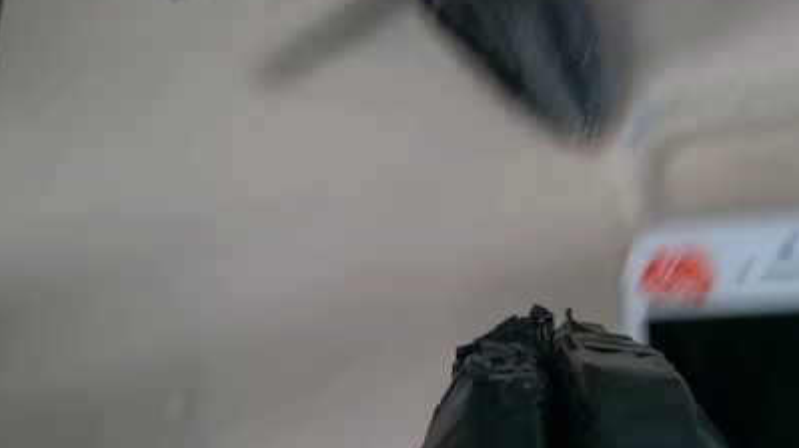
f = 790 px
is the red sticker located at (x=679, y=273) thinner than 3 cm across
yes
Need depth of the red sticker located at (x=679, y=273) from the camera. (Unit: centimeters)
15.0
